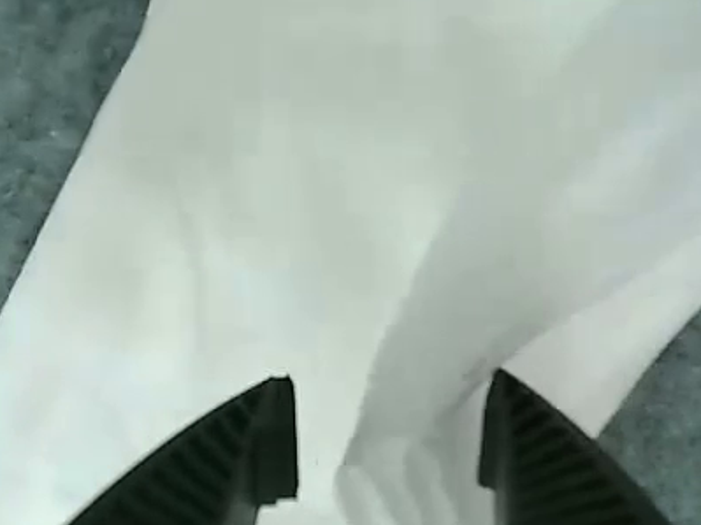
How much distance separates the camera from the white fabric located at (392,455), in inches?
7.1
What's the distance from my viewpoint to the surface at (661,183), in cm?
16.5
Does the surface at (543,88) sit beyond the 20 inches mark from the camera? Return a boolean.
False
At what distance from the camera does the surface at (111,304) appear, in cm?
17.6
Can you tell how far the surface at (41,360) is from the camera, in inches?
7.1
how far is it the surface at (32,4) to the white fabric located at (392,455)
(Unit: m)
0.124
